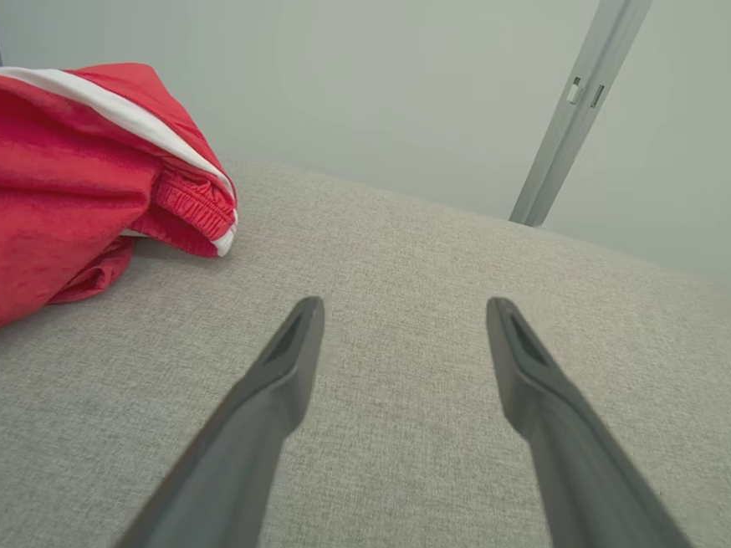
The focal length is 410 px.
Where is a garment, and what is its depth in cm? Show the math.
Pixel: (15, 192)
Endpoints: (41, 69), (48, 304)
Size in pixels = √((48 - 41)² + (304 - 69)²) = 235 px
Actual size ≈ 11.2 cm
Depth = focal length · actual size / size in pixels = 410 · 11.2 / 235 = 19.5 cm
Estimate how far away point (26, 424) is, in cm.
17.1
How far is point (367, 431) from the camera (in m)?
0.202
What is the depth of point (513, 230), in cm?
44.1
